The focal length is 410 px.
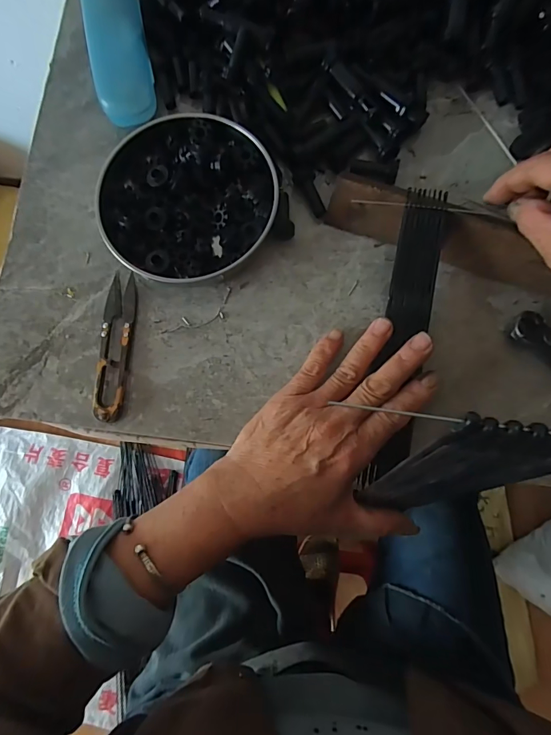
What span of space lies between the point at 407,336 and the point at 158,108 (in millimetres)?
291

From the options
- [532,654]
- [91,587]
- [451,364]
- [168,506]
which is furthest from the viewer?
[532,654]

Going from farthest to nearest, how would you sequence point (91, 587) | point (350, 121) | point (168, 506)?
point (350, 121) → point (168, 506) → point (91, 587)

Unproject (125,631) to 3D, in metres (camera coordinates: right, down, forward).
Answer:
(-0.087, 0.152, 0.231)

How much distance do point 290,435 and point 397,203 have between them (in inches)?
7.48

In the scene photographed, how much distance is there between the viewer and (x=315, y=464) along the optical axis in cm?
26.0

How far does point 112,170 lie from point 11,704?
1.183 feet

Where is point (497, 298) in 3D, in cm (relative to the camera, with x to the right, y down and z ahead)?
(16.9, -5.3, 32.0)

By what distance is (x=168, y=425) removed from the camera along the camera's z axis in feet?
0.998

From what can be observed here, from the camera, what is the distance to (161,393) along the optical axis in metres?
0.308

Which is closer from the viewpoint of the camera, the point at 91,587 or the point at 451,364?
the point at 91,587

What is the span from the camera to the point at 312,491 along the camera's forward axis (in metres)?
0.261

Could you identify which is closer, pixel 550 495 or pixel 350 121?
pixel 350 121

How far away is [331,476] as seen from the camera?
26.3 centimetres

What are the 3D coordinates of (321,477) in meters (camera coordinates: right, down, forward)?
(0.029, 0.070, 0.261)

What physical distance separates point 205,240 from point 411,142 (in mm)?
195

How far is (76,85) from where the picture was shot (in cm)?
36.4

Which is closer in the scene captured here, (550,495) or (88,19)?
(88,19)

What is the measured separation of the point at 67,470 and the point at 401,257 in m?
1.050

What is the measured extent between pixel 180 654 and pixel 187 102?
0.550m

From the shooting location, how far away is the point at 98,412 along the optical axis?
0.973 feet

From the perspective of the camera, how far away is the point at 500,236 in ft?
0.994

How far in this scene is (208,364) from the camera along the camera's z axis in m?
0.313
